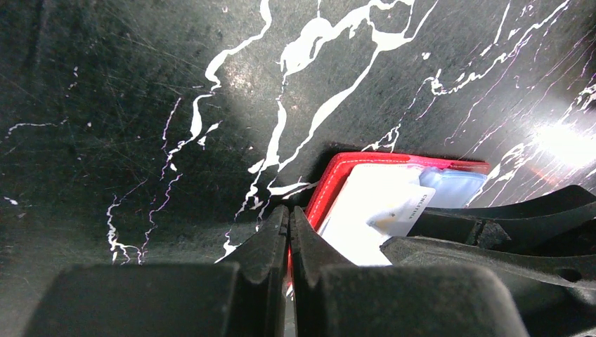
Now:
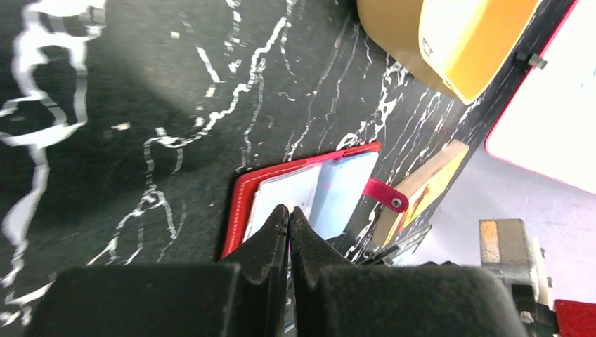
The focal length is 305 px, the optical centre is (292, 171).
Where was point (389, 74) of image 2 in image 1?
[583, 94]
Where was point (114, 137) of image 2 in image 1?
[416, 63]
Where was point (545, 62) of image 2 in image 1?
out of view
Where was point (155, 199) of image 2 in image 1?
[392, 139]
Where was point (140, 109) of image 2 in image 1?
[444, 45]
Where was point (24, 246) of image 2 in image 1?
[309, 139]
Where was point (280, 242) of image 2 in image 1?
on the gripper
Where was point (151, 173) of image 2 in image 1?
[408, 111]
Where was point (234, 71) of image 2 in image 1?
[509, 38]
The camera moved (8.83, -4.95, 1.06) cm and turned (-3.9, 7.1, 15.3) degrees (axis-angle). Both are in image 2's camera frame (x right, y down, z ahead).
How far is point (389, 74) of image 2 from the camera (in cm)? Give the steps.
Match in image 1: (583, 94)
Lens distortion: small
Corrected for the turn = (583, 94) rotated by (3.9, -7.1, -15.3) degrees = (495, 16)
Shift in x = 495 − 389 = 106 px
Pixels from centre = 495 − 292 = 203 px
Depth = (focal length × move right − pixels from centre × move ahead) / shift = (305 × 8.83 − 203 × 1.06) / 106 = (2693.15 − 215.18) / 106 = 2477.97 / 106 = 23.4 cm
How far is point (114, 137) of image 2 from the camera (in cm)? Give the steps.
Match in image 1: (416, 63)
Lens distortion: small
Corrected for the turn = (416, 63) rotated by (3.9, -7.1, -15.3) degrees = (342, 19)
Shift in x = 342 − 114 = 228 px
Pixels from centre = 342 − 292 = 50 px
Depth = (focal length × move right − pixels from centre × move ahead) / shift = (305 × 8.83 − 50 × 1.06) / 228 = (2693.15 − 53) / 228 = 2640.15 / 228 = 11.6 cm
